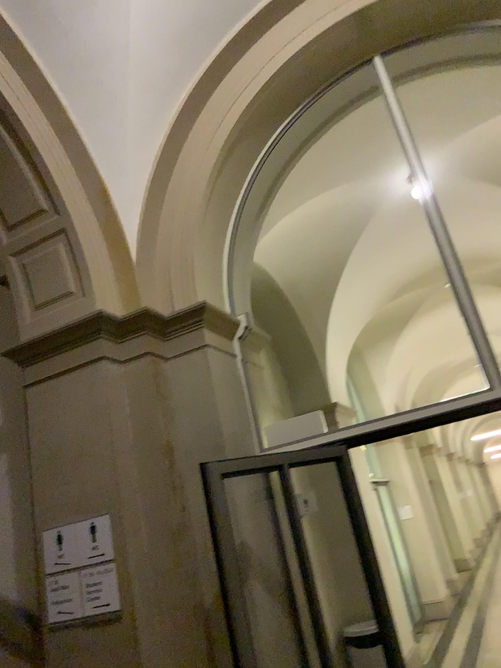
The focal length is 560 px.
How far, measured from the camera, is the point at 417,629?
8.37 feet

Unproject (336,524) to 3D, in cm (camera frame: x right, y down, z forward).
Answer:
(41, 94, 263)

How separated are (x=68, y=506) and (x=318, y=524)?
1252 millimetres

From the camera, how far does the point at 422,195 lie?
3135mm

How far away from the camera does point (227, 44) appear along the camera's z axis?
3.31m

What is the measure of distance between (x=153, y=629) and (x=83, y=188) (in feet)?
7.57

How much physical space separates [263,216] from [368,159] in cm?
152

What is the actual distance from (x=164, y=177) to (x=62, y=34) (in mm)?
893

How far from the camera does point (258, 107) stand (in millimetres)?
3391

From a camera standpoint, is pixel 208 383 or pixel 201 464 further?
pixel 208 383

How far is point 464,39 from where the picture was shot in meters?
3.42

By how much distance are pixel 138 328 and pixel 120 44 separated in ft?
4.96

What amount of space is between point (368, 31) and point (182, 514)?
294 cm

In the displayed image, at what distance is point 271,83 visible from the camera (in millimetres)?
3334

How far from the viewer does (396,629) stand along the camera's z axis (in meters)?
2.55

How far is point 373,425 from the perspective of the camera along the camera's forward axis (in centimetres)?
292

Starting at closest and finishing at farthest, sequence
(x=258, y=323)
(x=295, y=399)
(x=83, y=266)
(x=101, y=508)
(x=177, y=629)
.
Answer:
1. (x=177, y=629)
2. (x=101, y=508)
3. (x=83, y=266)
4. (x=295, y=399)
5. (x=258, y=323)

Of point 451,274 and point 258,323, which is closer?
point 451,274

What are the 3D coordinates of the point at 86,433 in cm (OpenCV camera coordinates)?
(-83, 54, 284)

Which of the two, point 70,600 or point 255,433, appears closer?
point 70,600

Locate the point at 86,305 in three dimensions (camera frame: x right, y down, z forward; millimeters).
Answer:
(-913, -121, 3111)

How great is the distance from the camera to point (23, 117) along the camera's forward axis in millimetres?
2996

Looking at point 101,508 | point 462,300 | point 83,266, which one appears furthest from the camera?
point 83,266
